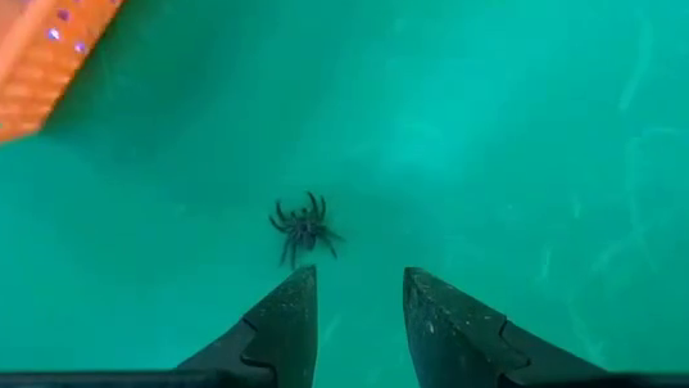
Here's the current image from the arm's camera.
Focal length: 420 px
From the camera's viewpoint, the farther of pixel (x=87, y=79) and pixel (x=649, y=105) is pixel (x=649, y=105).
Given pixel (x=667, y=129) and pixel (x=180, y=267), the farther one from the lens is pixel (x=667, y=129).
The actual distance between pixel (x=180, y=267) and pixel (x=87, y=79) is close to 8.6 cm.
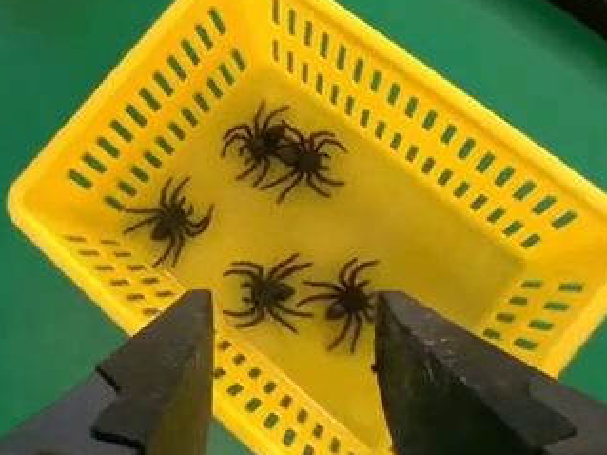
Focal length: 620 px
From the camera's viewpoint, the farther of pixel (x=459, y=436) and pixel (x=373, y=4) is pixel (x=373, y=4).
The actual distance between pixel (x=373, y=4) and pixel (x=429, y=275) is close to 10.9 cm.
